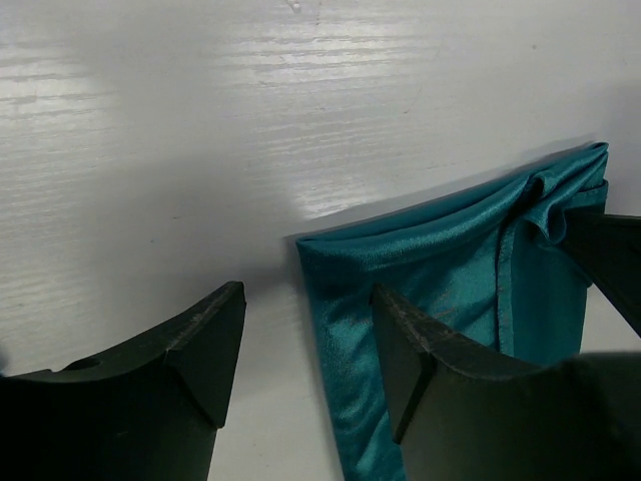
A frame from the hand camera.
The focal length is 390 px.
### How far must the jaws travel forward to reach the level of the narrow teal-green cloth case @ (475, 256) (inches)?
Around 1.5 inches forward.

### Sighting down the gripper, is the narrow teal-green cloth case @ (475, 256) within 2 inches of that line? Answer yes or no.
no

